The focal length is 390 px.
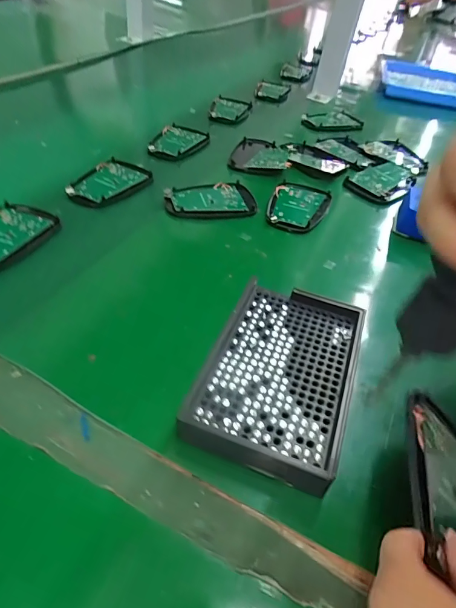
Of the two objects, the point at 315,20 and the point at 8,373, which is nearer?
the point at 8,373

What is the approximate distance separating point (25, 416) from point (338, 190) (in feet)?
1.345

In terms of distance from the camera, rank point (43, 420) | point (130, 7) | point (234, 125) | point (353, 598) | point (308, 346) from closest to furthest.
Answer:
point (353, 598) → point (43, 420) → point (308, 346) → point (234, 125) → point (130, 7)

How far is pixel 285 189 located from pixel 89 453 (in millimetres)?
351

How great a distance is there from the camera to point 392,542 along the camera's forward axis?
0.514ft

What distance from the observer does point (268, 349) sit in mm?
272

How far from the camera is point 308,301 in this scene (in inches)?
12.07

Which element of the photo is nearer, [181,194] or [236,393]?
[236,393]

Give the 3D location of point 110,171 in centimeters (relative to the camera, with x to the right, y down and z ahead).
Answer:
(-13.6, -15.4, 45.8)

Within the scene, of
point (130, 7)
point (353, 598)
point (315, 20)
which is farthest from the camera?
point (315, 20)

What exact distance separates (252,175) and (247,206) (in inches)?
3.44

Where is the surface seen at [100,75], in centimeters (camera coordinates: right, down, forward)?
(-51.2, -91.7, 157.7)

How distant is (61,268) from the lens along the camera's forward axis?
36.9 cm

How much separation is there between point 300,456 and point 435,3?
2370 mm

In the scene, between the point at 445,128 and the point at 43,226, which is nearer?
the point at 43,226

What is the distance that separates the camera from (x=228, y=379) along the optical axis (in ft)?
0.827

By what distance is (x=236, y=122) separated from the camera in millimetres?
619

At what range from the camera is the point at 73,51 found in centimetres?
146.0

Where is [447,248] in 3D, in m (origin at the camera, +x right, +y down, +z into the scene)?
(0.071, -0.018, 0.126)

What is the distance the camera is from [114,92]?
5.506 ft

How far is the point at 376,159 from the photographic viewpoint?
1.776 ft

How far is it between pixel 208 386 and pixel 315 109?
64.7cm
